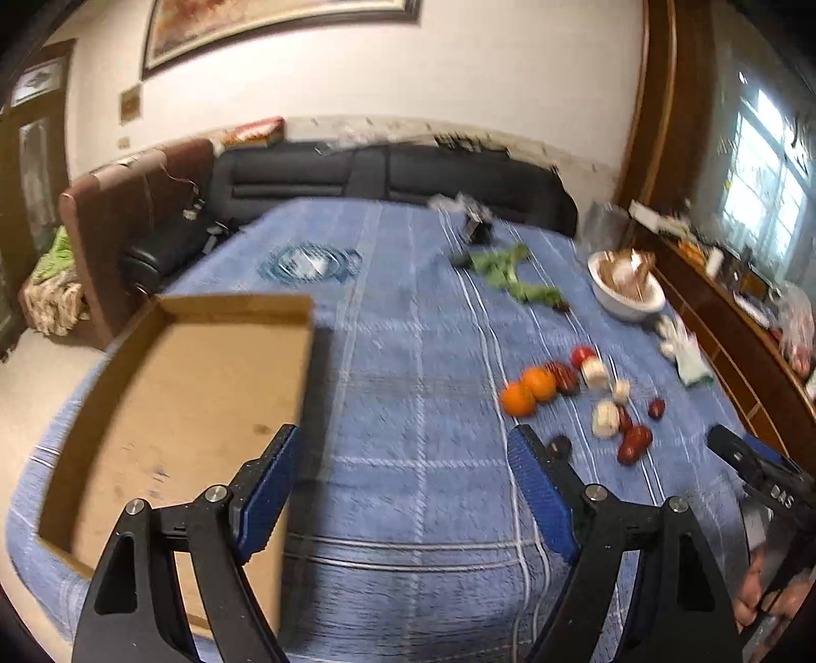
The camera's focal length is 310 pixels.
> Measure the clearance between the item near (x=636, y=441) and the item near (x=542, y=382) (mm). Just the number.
83
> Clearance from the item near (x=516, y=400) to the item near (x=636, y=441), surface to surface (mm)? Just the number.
96
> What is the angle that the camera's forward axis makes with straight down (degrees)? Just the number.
52
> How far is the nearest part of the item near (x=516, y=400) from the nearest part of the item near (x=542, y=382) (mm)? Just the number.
11
